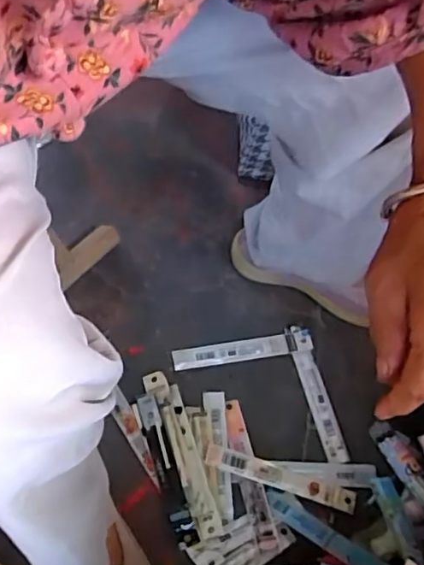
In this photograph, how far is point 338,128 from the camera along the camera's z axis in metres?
0.423

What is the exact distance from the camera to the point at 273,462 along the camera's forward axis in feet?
2.140

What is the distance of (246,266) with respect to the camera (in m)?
0.738

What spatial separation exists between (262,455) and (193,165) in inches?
16.70

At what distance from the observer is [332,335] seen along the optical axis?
0.753 metres

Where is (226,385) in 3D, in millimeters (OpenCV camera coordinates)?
(16, 129, 683)

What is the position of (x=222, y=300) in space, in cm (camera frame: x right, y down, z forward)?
(1.2, 2.6, 73.7)

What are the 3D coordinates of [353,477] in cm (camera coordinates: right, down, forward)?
(16.2, 22.8, 65.4)

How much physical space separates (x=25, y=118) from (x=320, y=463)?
1.801ft

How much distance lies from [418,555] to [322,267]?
31.6 cm

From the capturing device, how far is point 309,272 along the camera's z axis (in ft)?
2.264

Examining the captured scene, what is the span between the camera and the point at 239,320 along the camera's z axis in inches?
28.64

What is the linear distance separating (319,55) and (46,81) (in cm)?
15.1

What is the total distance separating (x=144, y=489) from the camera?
60.9 centimetres

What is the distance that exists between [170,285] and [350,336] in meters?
0.240

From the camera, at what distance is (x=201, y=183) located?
2.685ft

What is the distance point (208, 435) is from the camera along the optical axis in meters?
0.642

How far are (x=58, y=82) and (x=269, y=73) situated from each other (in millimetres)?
201
